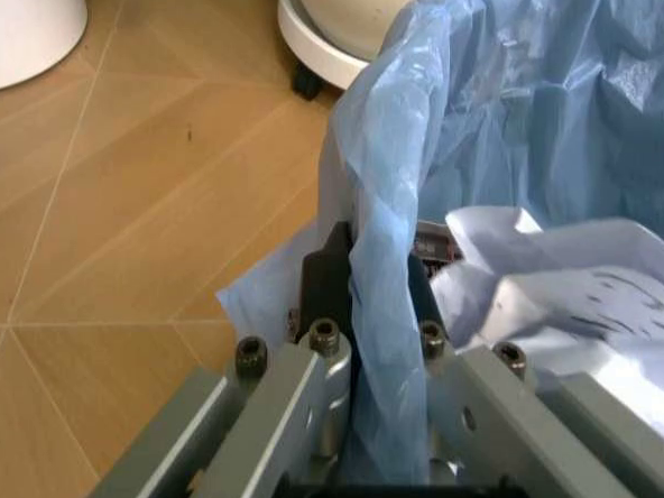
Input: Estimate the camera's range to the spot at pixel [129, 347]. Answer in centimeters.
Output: 46.8
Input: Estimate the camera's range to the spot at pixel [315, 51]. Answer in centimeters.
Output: 65.0
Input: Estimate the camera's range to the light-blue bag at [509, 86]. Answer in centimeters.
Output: 17.8
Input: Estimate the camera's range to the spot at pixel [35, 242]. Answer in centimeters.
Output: 51.1
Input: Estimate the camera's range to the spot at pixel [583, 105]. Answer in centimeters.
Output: 17.7
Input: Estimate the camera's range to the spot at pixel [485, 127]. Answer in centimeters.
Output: 18.8
